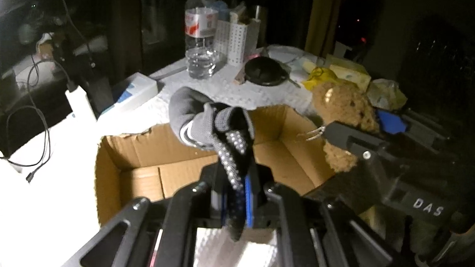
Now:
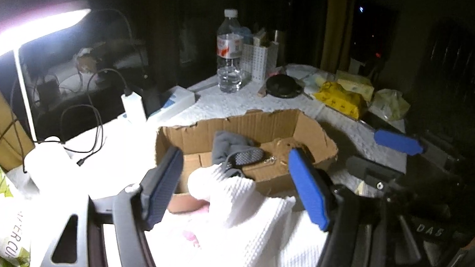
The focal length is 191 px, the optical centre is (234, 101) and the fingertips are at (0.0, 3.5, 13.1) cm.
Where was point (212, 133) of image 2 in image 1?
[173, 140]
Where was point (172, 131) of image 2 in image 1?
[120, 141]
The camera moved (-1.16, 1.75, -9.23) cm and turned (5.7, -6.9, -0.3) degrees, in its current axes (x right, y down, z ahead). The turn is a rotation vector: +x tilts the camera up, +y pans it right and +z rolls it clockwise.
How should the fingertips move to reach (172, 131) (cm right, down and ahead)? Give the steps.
In image 1: (120, 141)
Lens distortion: too large to triangulate
Estimated depth ≈ 29.6 cm
Right of the camera ≈ -10.0 cm
Down from the camera ≈ 4.8 cm
Offset = (right, down, depth) − fingertips = (-10.0, 4.8, 29.6) − (0.0, 3.5, 13.1) = (-10.0, 1.3, 16.5) cm
Is that point where the fingertips would close? no
